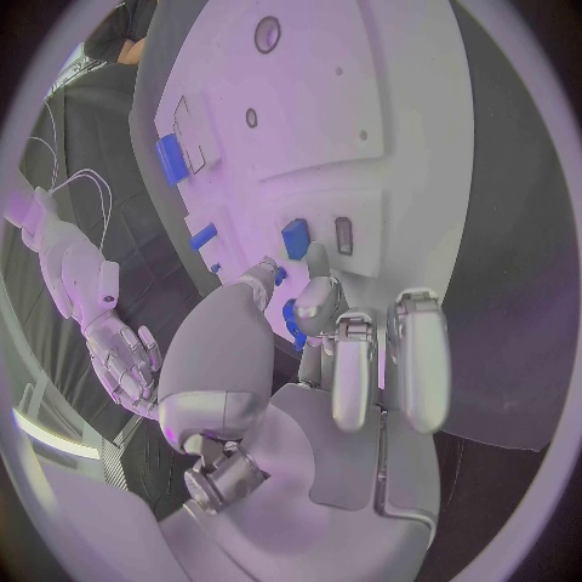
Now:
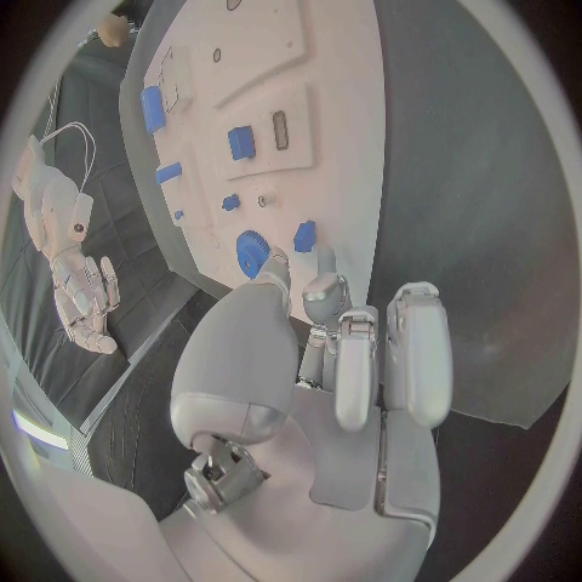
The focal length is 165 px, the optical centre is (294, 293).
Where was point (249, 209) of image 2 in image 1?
[298, 284]
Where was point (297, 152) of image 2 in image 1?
[362, 261]
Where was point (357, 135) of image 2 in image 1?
[426, 256]
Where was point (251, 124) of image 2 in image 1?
[306, 218]
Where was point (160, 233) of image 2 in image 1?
[190, 264]
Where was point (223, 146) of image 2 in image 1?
[269, 224]
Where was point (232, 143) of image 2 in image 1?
[288, 244]
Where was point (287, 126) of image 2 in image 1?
[353, 235]
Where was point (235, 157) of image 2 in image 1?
[292, 258]
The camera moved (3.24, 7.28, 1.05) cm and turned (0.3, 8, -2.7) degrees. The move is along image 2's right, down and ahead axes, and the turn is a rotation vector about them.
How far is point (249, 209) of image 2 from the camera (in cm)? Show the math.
In image 1: (298, 284)
Lens distortion: too large to triangulate
Depth ~ 18.4 cm
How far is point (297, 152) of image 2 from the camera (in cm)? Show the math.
In image 1: (362, 261)
Lens distortion: too large to triangulate
Depth ~ 11.2 cm
